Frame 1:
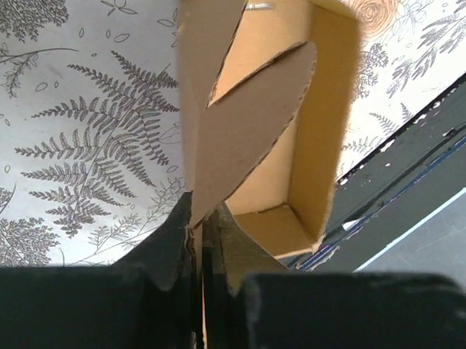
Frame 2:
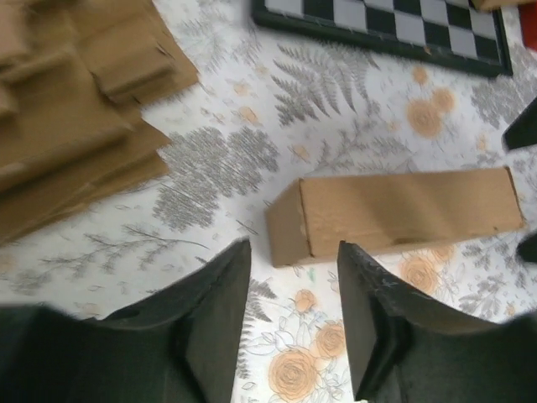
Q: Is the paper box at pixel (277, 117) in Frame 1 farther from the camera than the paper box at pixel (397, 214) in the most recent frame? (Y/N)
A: N
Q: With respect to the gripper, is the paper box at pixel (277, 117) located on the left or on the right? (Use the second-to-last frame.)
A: Right
